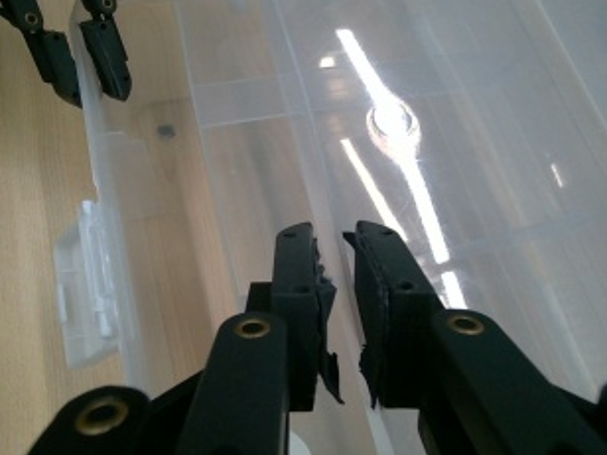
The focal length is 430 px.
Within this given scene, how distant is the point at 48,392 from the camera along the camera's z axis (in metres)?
0.244

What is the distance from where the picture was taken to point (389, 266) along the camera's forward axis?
86 millimetres

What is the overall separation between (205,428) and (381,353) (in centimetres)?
4.0

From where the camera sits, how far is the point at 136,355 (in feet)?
0.575

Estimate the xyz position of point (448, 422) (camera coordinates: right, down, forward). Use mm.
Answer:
(23, 31, 69)

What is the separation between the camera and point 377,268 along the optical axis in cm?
8.7

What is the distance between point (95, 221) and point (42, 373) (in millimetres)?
125

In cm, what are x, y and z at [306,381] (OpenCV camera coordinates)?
(0.1, 2.9, 8.0)

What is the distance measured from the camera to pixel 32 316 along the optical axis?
10.13 inches

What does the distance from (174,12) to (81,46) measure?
158 millimetres

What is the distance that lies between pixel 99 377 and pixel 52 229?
10.2cm

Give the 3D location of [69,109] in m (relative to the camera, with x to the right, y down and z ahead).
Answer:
(-0.172, -0.087, 0.313)

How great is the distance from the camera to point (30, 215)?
27.9 cm

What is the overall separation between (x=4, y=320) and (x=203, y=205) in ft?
0.458

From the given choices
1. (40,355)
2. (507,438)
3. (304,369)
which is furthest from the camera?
(40,355)

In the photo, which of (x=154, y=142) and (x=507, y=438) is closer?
(x=507, y=438)

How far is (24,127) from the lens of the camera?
0.988 feet

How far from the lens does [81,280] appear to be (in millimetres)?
211

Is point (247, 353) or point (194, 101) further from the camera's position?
point (194, 101)

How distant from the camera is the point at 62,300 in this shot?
0.214 metres

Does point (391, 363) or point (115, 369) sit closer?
point (391, 363)

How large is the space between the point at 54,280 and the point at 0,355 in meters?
0.050

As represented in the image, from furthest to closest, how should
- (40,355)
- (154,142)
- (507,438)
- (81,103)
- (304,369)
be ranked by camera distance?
1. (154,142)
2. (40,355)
3. (81,103)
4. (304,369)
5. (507,438)
